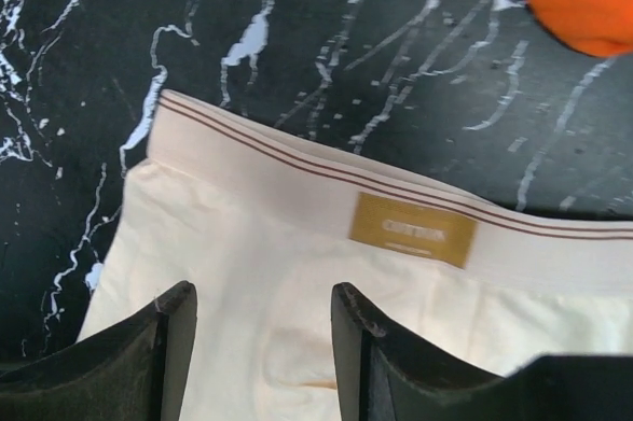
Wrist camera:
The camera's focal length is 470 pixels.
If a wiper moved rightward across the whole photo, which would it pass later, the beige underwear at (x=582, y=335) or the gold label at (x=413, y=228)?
the beige underwear
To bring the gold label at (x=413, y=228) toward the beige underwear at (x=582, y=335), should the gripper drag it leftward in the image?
no
